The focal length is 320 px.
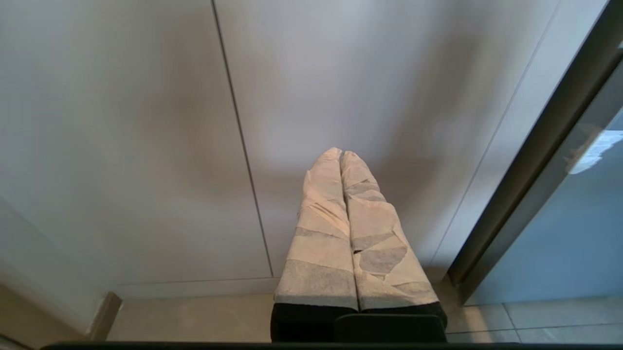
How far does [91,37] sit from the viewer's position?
1.352ft

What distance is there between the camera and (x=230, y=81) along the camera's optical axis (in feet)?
1.55

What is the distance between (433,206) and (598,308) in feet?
2.32

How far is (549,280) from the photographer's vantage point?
86.4 centimetres

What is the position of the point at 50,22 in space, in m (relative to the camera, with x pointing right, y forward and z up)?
(-0.312, 0.397, 0.195)

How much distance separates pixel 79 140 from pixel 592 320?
136.4cm

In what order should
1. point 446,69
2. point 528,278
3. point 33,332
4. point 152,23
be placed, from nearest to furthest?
1. point 152,23
2. point 446,69
3. point 33,332
4. point 528,278

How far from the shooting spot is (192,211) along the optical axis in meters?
0.68

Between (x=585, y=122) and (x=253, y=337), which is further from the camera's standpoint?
(x=253, y=337)

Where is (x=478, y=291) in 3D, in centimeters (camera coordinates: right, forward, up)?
(49.2, 89.4, -31.5)

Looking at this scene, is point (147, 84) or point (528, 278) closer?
point (147, 84)

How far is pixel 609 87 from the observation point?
47.5 cm

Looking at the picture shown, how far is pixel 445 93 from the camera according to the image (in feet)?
1.69

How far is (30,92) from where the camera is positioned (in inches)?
18.02

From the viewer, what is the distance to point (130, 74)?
0.45 meters

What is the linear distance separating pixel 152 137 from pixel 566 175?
719mm

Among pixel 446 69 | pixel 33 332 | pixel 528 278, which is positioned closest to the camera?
pixel 446 69

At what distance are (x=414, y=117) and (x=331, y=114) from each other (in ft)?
0.48

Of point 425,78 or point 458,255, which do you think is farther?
point 458,255

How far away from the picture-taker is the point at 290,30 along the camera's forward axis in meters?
0.43

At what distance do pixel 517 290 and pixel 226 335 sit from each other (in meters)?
0.85

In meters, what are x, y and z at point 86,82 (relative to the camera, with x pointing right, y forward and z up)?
(-0.309, 0.454, 0.139)

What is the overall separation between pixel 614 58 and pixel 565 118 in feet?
0.36
